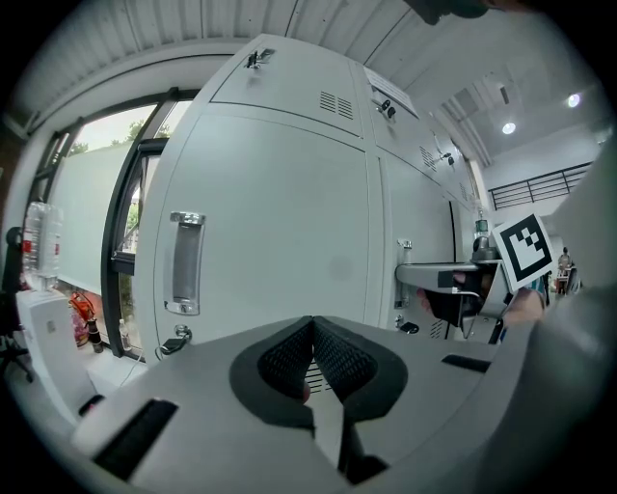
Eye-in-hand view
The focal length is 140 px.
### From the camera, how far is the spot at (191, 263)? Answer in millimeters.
122 millimeters

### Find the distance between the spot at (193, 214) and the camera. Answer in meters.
0.125 meters

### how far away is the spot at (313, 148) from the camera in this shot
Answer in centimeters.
17.5 centimeters

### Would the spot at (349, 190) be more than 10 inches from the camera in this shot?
no

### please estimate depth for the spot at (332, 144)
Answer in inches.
7.3 inches

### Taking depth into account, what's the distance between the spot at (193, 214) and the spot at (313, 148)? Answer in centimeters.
16.8 centimeters

